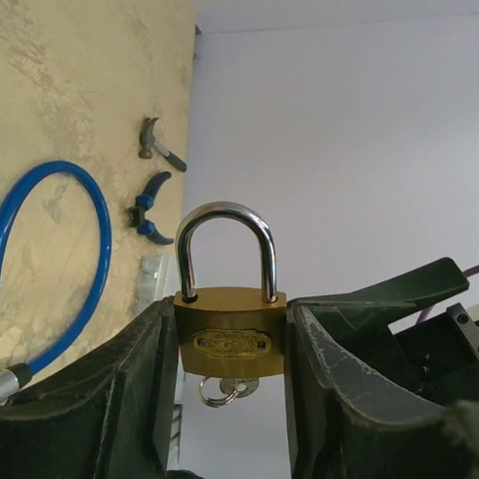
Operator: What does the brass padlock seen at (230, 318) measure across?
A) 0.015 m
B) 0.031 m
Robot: B
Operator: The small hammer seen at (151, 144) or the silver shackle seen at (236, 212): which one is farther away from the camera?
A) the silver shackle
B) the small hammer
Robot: B
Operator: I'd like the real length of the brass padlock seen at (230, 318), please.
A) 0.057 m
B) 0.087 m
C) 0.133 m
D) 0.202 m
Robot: A
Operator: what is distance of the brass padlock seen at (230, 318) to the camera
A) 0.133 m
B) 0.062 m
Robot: A
